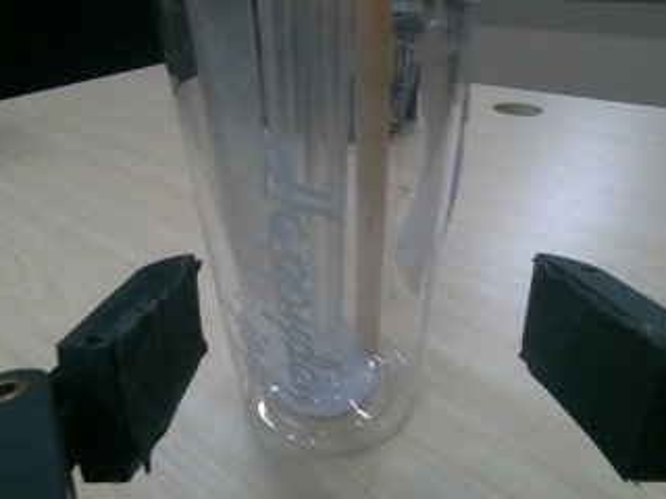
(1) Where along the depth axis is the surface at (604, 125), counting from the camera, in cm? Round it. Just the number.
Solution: 44
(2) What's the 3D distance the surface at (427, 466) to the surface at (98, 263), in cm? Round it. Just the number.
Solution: 21
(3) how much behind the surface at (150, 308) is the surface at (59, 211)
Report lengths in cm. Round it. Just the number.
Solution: 23
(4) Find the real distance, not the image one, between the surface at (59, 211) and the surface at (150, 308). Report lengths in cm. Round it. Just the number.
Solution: 29
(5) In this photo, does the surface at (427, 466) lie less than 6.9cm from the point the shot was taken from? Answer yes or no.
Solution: No.
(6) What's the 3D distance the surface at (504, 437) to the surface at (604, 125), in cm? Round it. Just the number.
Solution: 39
